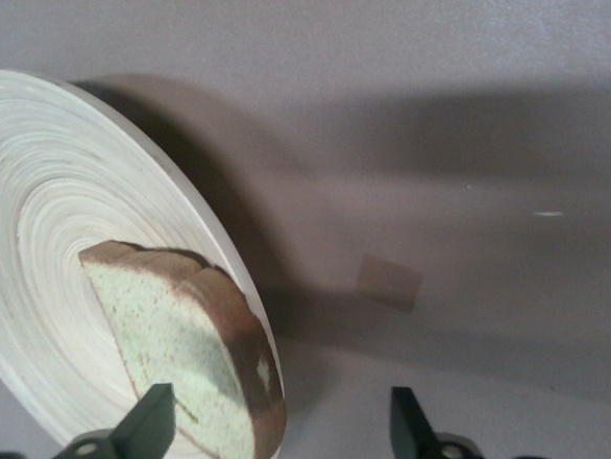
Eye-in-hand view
Operator: If the plate near (72, 177) gets towed away from the middle of the image, which side goes first, left or right?
Robot: left
Operator: If this photo were cropped to just its right half, would most of the plate near (72, 177) survive the crop?
Robot: no
